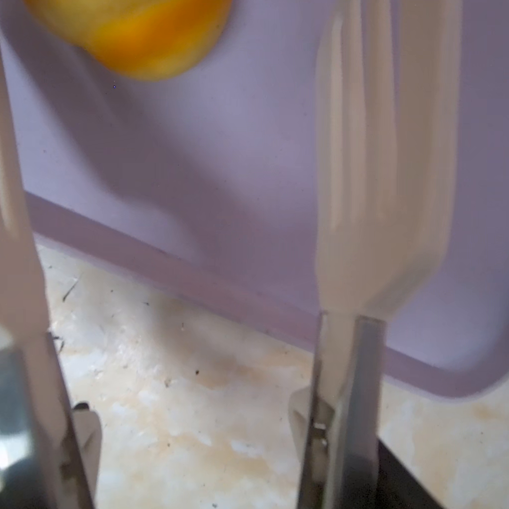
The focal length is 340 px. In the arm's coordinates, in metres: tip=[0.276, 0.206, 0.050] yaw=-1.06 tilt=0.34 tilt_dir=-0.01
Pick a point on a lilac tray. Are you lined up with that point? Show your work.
Lilac tray: pixel (171, 171)
Going straight down, the gripper lands at: (184, 349)
Gap right in the picture ≈ -0.005 m
Gap up in the picture ≈ 0.066 m
Picture right, in the arm's axes = (cos(yaw), sin(yaw)) = (cos(-1.06), sin(-1.06)) = (0.489, -0.872)
Picture up, in the arm's axes = (-sin(yaw), cos(yaw)) = (0.872, 0.489)
Move = gap right × picture right + gap up × picture up = -0.005 × (0.489, -0.872) + 0.066 × (0.872, 0.489) = (0.055, 0.037) m
Target = tip + move = (0.276, 0.206) + (0.055, 0.037) = (0.331, 0.243) m
Length of the move = √(0.055² + 0.037²) = 0.066 m
Lined up (within 0.02 m)? 0.066 ≥ 0.02, so no
